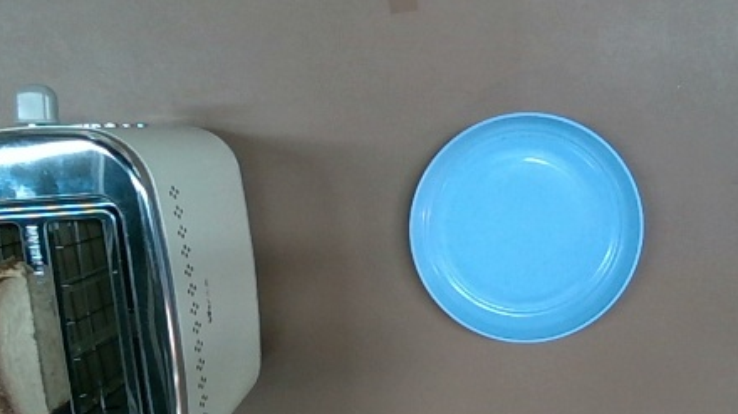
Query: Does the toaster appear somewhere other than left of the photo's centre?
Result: no
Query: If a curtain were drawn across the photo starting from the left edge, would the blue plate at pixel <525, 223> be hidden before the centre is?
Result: no
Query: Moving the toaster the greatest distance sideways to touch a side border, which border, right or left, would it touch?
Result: right
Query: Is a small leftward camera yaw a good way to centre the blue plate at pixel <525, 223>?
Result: no
